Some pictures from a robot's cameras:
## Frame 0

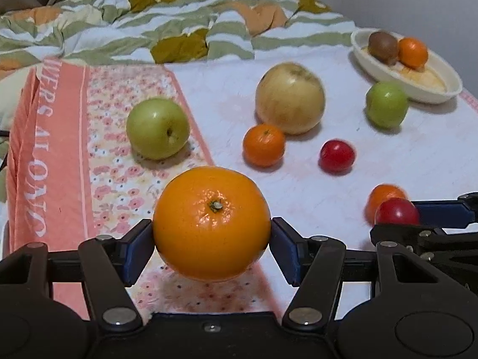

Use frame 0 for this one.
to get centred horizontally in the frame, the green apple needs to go right.
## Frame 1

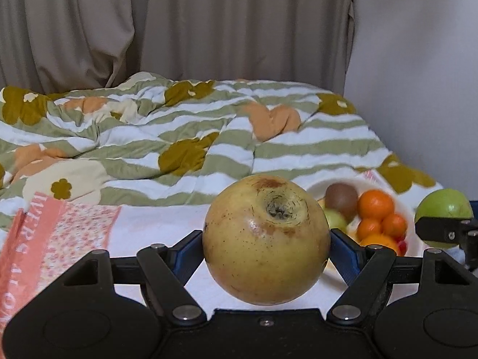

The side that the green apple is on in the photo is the right.
